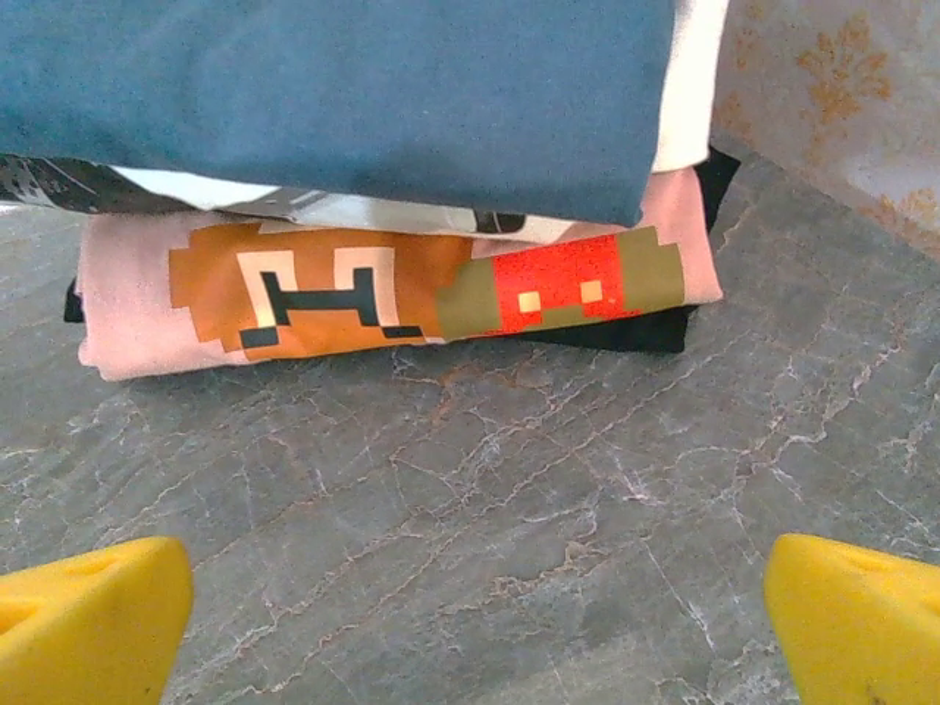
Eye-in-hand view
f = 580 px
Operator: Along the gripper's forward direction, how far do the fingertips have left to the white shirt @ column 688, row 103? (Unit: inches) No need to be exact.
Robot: 5
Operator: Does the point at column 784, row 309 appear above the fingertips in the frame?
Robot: yes
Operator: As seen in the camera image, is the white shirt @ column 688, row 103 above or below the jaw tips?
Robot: above
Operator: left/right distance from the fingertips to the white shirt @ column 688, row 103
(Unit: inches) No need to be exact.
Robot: 3 right
